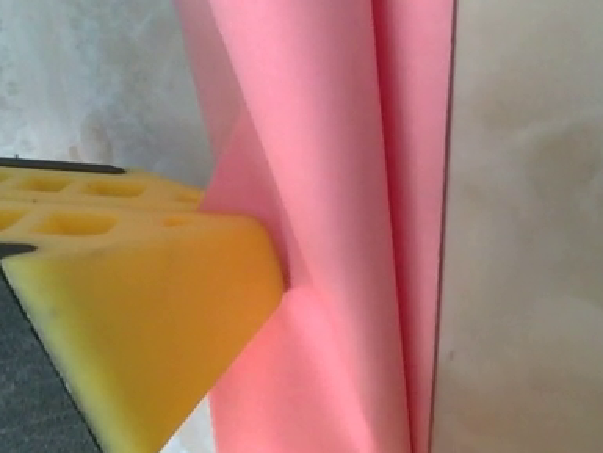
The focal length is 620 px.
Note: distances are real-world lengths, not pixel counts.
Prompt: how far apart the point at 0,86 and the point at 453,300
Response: 23.3 cm

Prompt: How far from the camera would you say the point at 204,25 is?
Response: 11.5 cm

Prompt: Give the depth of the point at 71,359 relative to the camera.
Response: 7.2 cm

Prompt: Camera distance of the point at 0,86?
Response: 25.7 cm

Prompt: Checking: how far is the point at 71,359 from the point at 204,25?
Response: 6.8 cm

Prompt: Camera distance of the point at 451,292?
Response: 7.9 cm

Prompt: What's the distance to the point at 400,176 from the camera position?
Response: 8.0 cm

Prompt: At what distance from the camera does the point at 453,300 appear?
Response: 7.9 cm

